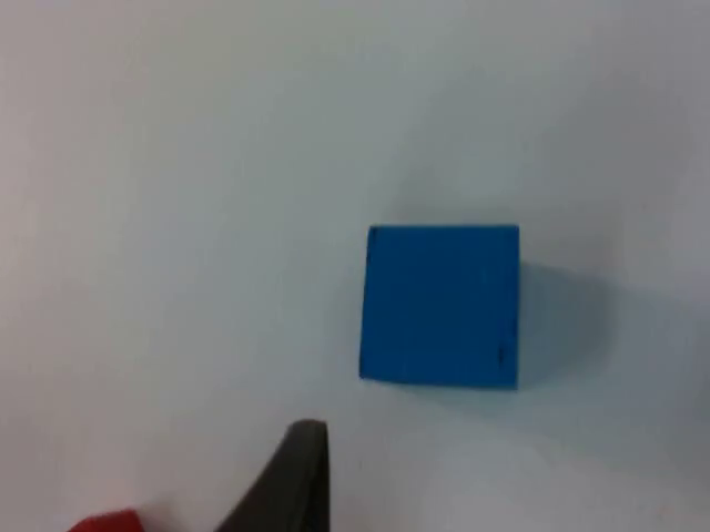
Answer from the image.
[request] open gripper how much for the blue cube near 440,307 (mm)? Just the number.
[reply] 51
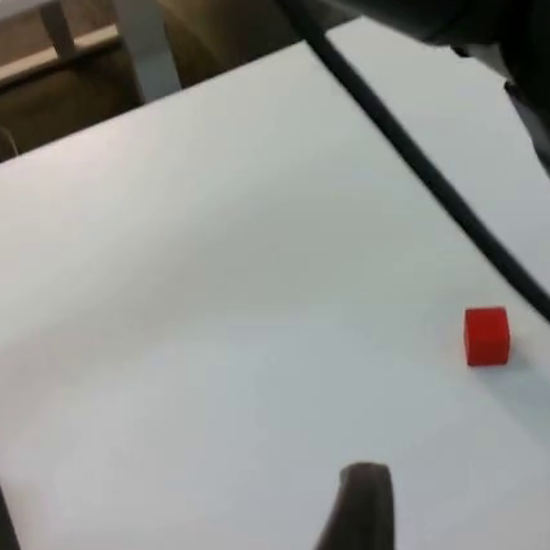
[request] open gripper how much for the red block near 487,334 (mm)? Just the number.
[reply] 30
